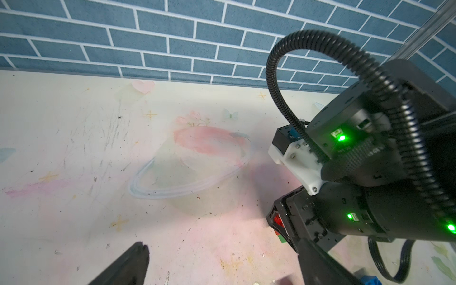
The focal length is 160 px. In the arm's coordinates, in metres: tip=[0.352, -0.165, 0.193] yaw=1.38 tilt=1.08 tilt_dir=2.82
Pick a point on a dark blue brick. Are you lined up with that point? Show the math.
Dark blue brick: pixel (155, 23)
Where the gripper would land, going straight down: (193, 258)
Offset right in the image ≈ -0.132 m
Offset up in the image ≈ 0.395 m
Image right, in the arm's axes = (cos(yaw), sin(yaw)) = (cos(1.38), sin(1.38)) = (0.190, 0.982)
Image up, in the arm's axes = (-sin(yaw), cos(yaw)) = (-0.982, 0.190)
Move = offset right × image right + offset up × image up = -0.132 × (0.190, 0.982) + 0.395 × (-0.982, 0.190) = (-0.413, -0.055) m
Goal = tip + move = (0.352, -0.165) + (-0.413, -0.055) = (-0.061, -0.220) m
Length of the move = √((-0.413)² + (-0.055)²) = 0.417 m
Lined up (within 0.02 m)? 0.417 ≥ 0.02, so no
